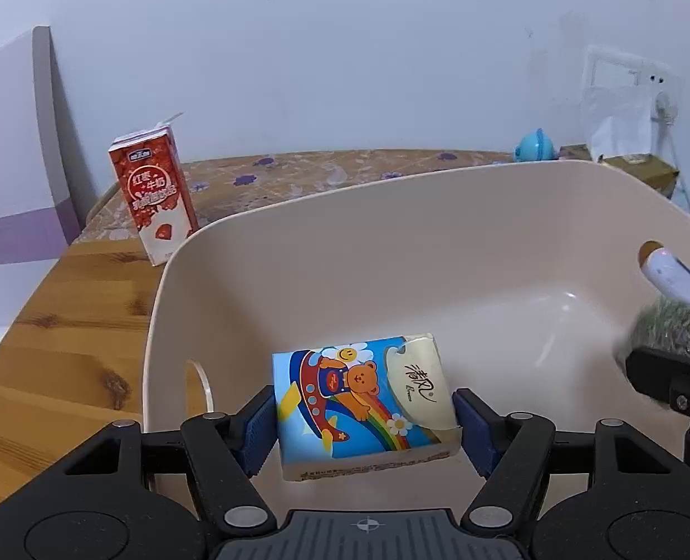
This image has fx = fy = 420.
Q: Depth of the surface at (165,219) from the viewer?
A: 368 mm
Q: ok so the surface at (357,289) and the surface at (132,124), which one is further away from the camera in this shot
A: the surface at (132,124)
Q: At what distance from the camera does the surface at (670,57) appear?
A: 400 mm
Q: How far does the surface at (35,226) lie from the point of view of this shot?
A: 557 mm
